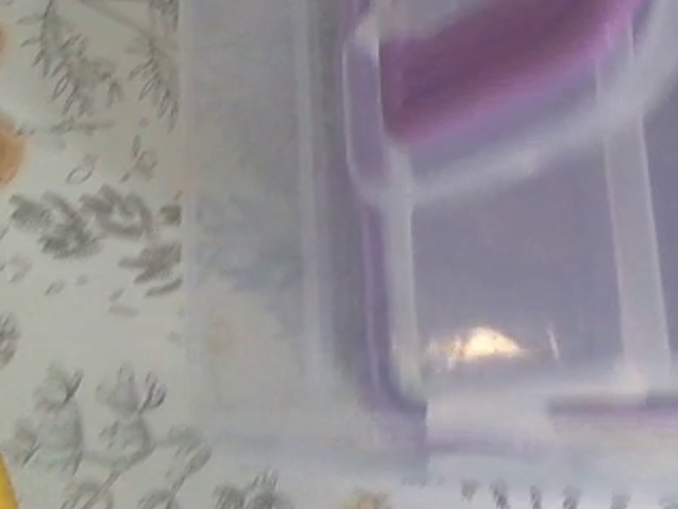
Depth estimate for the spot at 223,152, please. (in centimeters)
~30.8 cm

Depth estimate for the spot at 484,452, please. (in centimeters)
~30.7 cm

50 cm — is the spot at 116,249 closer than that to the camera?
Yep

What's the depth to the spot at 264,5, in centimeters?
~31.5 cm

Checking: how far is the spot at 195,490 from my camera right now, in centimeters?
~29.5 cm

